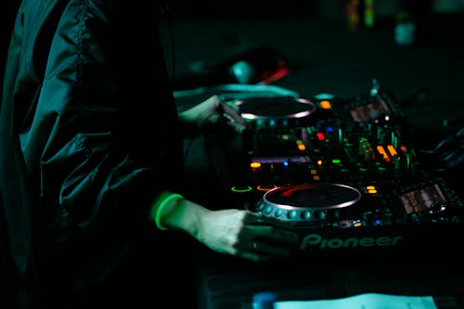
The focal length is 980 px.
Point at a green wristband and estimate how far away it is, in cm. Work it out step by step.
Location: (162, 206)
Edge pixels: (156, 225), (174, 193)
Apparent size = sqrt((174 - 156)**2 + (225 - 193)**2) = 37 px
Real size ~ 7.0 cm
Depth = focal length * real size / apparent size = 980 * 7.0 / 37 = 185.4 cm
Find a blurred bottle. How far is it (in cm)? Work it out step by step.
Location: (405, 29)
Edge pixels: (403, 9), (406, 45)
Apparent size = sqrt((406 - 403)**2 + (45 - 9)**2) = 36 px
Real size ~ 14.5 cm
Depth = focal length * real size / apparent size = 980 * 14.5 / 36 = 394.7 cm
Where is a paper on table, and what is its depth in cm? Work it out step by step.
Location: (363, 302)
Edge pixels: (274, 304), (433, 302)
Apparent size = sqrt((433 - 274)**2 + (304 - 302)**2) = 159 px
Real size ~ 27.9 cm
Depth = focal length * real size / apparent size = 980 * 27.9 / 159 = 172.0 cm
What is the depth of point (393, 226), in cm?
175.9
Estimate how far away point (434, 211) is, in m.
1.80
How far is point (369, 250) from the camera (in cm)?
178.4
